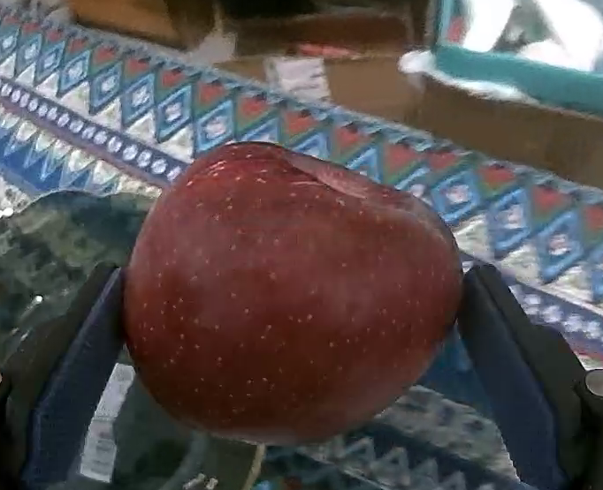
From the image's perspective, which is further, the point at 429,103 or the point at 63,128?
the point at 429,103

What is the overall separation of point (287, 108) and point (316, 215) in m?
0.28

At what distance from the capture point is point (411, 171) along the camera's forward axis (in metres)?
0.34

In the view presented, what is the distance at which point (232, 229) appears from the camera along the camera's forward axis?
9.4 centimetres

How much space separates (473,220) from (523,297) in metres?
0.05

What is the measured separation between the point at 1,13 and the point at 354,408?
0.54 meters

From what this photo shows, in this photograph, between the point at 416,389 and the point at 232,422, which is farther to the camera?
the point at 416,389

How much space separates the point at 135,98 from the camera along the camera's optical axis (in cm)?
39.1

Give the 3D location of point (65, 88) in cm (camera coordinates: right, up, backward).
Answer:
(-19.5, 12.2, -40.6)

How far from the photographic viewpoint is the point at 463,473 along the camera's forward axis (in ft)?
0.84

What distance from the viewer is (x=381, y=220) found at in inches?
3.88

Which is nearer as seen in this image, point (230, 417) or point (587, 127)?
point (230, 417)

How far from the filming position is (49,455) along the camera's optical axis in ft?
0.24

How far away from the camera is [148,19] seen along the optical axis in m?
0.85

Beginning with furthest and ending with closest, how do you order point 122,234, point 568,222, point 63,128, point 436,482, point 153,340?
point 63,128 > point 122,234 > point 568,222 > point 436,482 > point 153,340

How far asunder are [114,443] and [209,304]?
24.7 cm

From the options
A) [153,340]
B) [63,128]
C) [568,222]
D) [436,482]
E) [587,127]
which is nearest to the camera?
[153,340]

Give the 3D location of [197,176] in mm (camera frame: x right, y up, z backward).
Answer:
(-21, 13, -107)

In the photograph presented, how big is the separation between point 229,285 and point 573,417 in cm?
5.9

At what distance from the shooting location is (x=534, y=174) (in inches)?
12.22

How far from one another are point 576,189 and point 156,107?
29.7cm

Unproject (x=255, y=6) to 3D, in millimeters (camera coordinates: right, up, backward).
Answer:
(-71, 367, -786)

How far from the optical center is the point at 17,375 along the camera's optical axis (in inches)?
3.10
